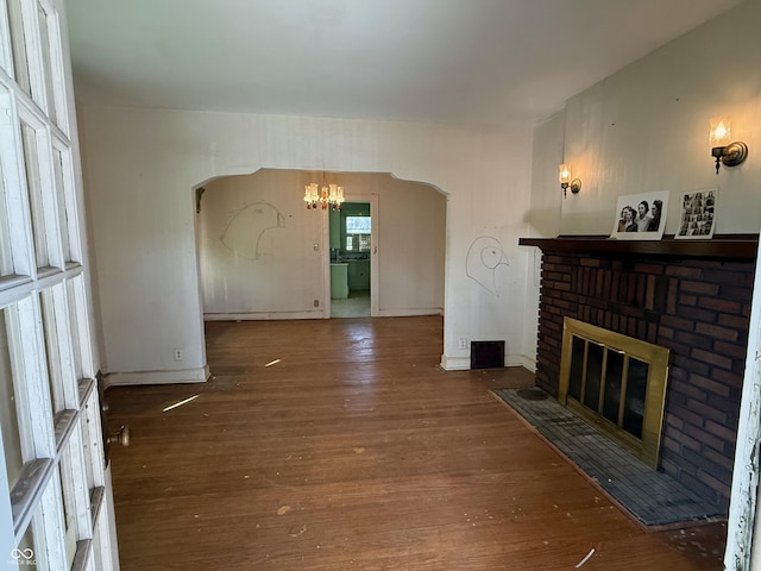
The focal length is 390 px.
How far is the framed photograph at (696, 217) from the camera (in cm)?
222.1
